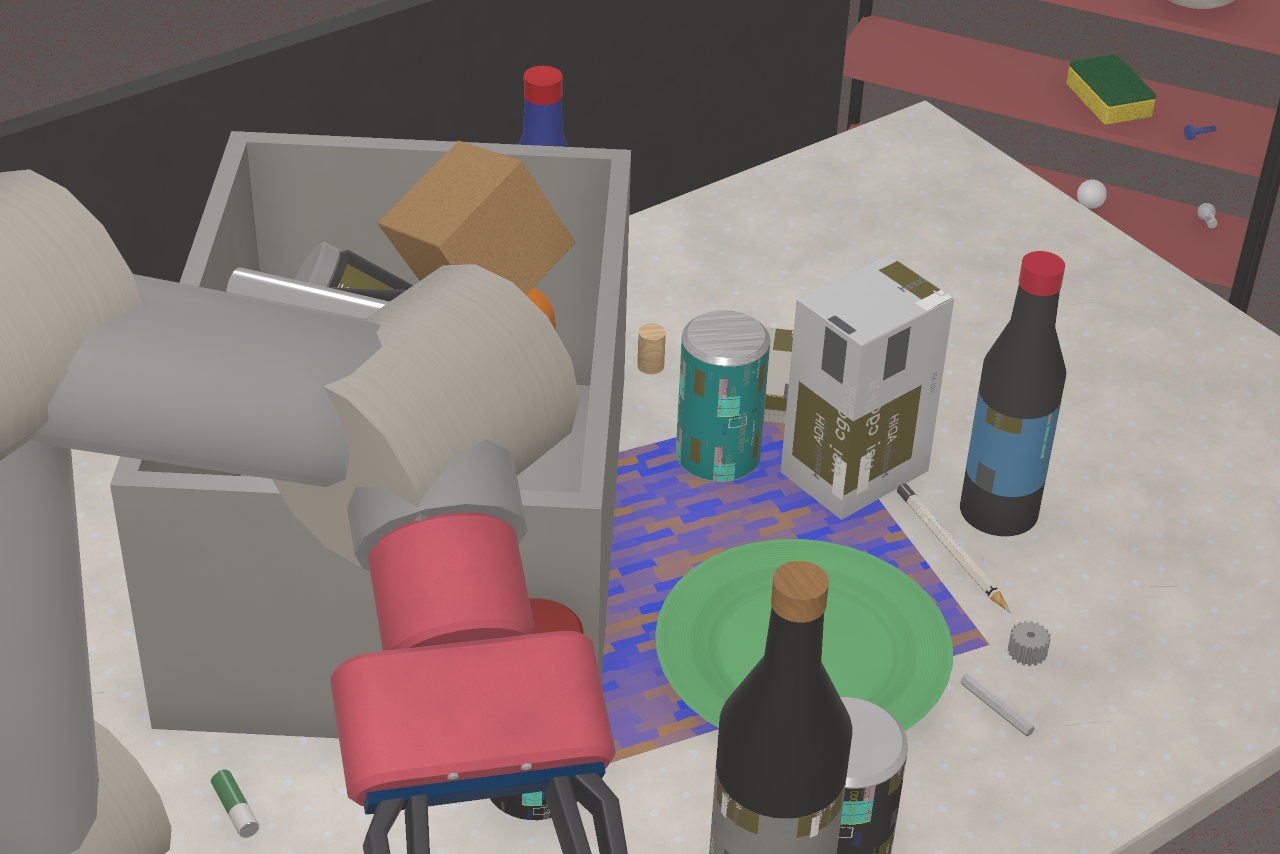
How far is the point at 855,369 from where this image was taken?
156.5 cm

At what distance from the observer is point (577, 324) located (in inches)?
67.99

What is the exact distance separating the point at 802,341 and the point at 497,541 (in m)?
0.614

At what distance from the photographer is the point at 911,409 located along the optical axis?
1636mm

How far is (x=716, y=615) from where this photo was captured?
156.4 centimetres

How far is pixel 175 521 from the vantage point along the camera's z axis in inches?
53.24

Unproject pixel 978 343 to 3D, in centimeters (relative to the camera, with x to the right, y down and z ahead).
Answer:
(28.3, -7.0, 182.8)

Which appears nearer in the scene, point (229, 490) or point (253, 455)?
point (253, 455)

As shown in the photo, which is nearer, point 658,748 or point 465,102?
point 658,748

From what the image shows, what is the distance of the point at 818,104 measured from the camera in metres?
2.237

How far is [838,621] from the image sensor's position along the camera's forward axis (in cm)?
156.8

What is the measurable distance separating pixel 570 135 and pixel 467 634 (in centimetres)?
110.4

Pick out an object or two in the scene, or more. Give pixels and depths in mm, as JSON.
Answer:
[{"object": "cylinder", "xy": [651, 348], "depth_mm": 1767}]

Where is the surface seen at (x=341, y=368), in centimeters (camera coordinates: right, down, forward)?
(-13.9, -2.7, 102.3)

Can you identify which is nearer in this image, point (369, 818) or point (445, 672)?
point (445, 672)

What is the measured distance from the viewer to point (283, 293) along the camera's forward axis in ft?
4.438

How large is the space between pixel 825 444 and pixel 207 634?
0.486 metres

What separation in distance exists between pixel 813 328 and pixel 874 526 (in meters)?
0.169
